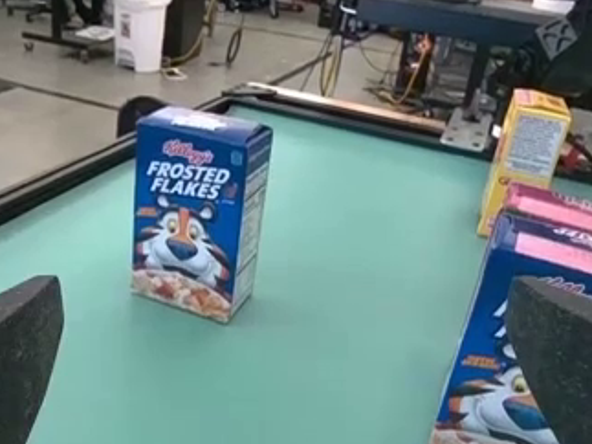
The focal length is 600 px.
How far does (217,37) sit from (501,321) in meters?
5.962

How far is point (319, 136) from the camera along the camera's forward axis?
0.759 meters

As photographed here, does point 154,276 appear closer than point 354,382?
No

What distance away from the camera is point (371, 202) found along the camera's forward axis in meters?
0.594

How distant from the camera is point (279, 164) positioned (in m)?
0.653

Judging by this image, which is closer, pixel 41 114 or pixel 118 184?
pixel 118 184

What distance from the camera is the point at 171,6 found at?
16.077 ft

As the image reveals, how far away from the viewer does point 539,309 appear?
102mm

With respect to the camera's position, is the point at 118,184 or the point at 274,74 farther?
the point at 274,74

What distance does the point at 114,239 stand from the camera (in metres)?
0.457

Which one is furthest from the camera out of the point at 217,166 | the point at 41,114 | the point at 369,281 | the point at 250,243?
the point at 41,114

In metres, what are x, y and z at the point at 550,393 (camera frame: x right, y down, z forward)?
(0.040, 0.027, 0.100)

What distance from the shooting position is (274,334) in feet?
1.259

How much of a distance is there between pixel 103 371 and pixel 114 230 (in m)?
0.165

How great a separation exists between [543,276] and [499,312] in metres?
0.027

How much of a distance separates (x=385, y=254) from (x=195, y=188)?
206 millimetres

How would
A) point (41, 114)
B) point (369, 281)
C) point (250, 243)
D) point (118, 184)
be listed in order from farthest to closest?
point (41, 114) → point (118, 184) → point (369, 281) → point (250, 243)

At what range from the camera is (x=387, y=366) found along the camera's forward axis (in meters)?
0.375

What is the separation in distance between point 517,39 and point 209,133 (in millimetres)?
942

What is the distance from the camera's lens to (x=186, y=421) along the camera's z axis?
1.013ft

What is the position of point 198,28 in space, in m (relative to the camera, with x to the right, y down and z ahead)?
(-0.873, -1.725, 5.172)

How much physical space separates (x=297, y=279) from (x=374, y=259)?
0.077 metres

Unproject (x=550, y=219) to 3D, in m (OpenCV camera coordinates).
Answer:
(0.115, -0.001, 0.282)
